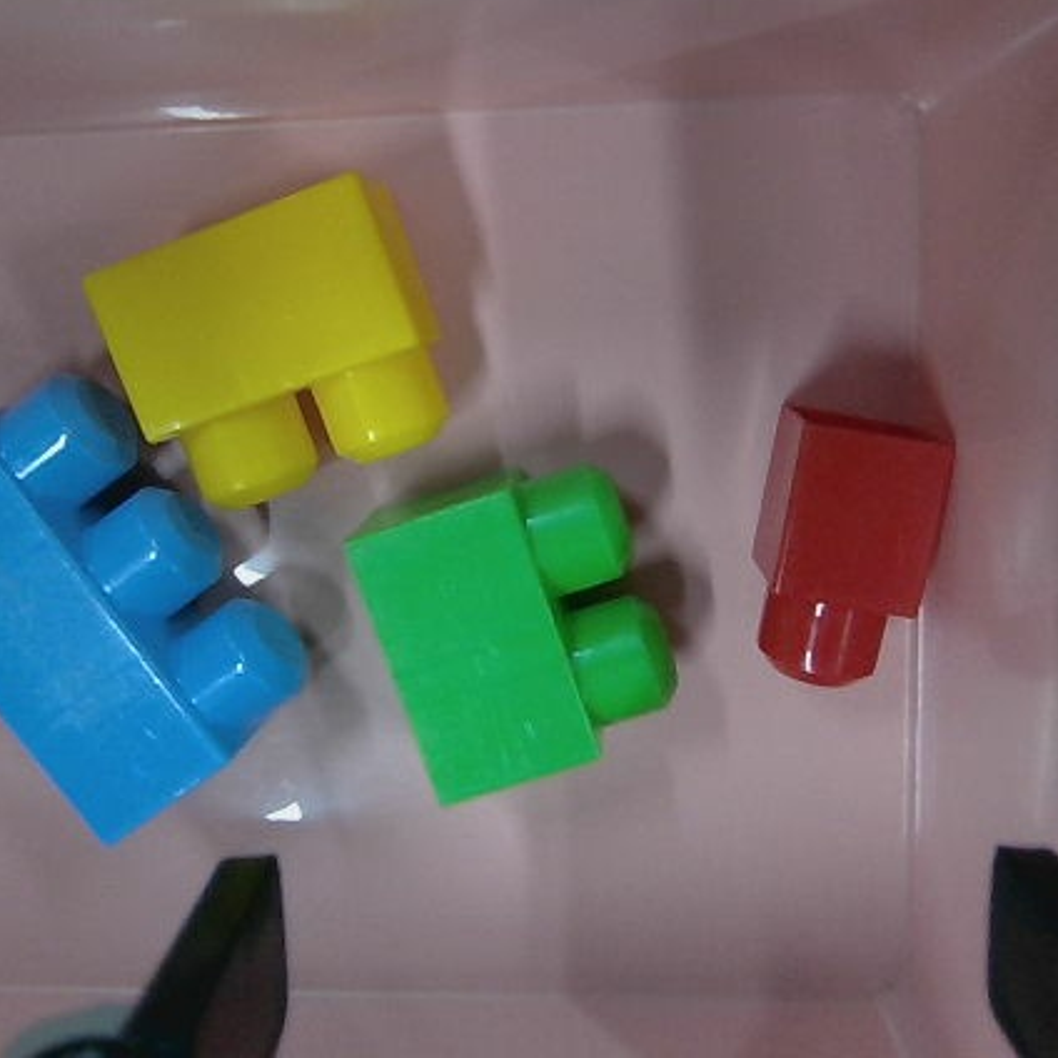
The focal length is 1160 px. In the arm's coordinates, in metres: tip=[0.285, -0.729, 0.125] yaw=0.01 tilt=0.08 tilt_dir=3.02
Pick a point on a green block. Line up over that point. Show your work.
Green block: at (515, 672)
Spot straight below the gripper: (634, 682)
Error right in the picture ~ -0.025 m
Error up in the picture ~ 0.004 m
Picture right, in the arm's axes = (cos(yaw), sin(yaw)) = (cos(0.01), sin(0.01)) = (1.000, 0.010)
Picture up, in the arm's axes = (-sin(yaw), cos(yaw)) = (-0.010, 1.000)
Move = error right * picture right + error up * picture up = -0.025 * (1.000, 0.010) + 0.004 * (-0.010, 1.000) = (-0.025, 0.004) m
Goal = tip + move = (0.285, -0.729) + (-0.025, 0.004) = (0.260, -0.725) m
Distance to move = sqrt((-0.025)**2 + 0.004**2) = 0.025 m
Already lined up (within 0.02 m)? 0.025 >= 0.02, so no
